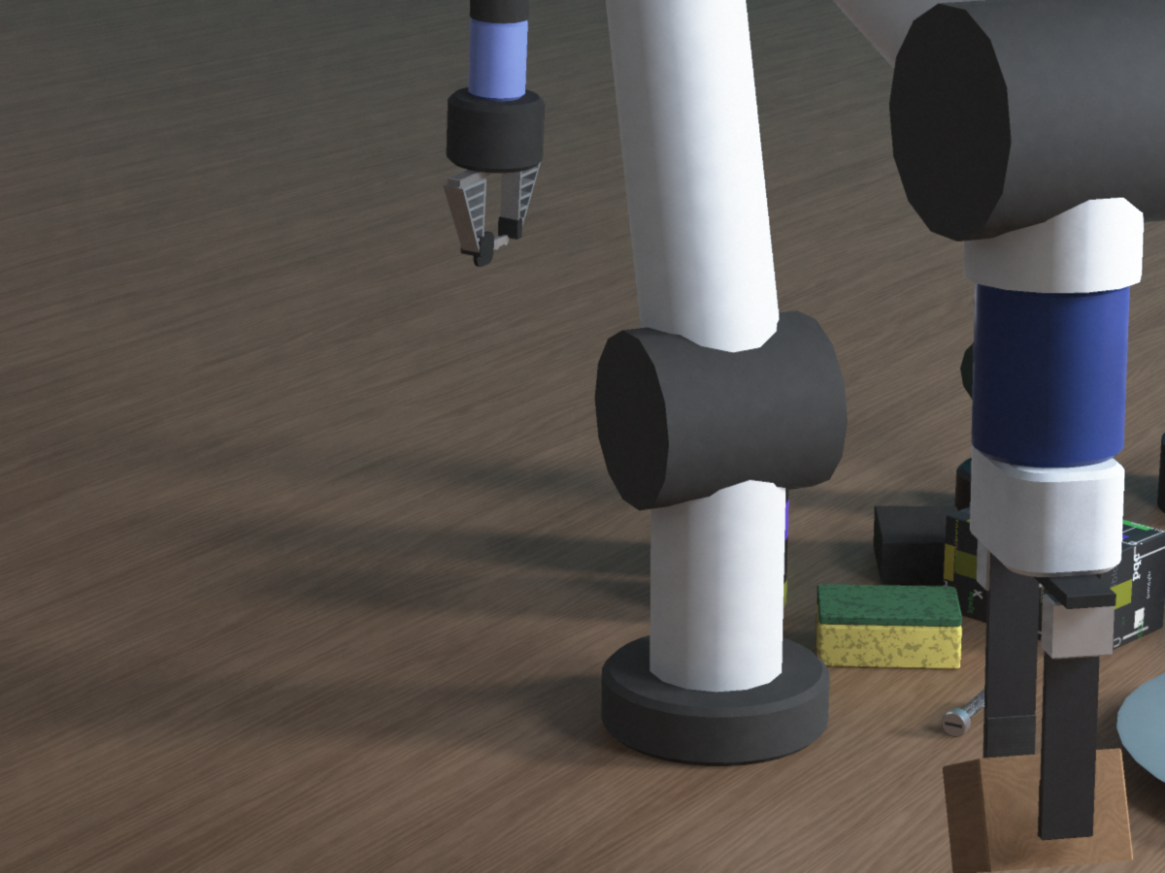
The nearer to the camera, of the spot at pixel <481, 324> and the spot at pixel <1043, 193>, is the spot at pixel <1043, 193>.
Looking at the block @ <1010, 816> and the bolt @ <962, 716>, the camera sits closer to the block.
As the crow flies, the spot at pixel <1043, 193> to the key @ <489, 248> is 0.98 metres.
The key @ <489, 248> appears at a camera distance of 2.04 metres.
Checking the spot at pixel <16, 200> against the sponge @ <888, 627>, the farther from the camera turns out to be the spot at pixel <16, 200>.
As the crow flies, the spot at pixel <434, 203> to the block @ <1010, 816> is 1.79 metres.
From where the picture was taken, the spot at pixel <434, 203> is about 2.90 metres away.
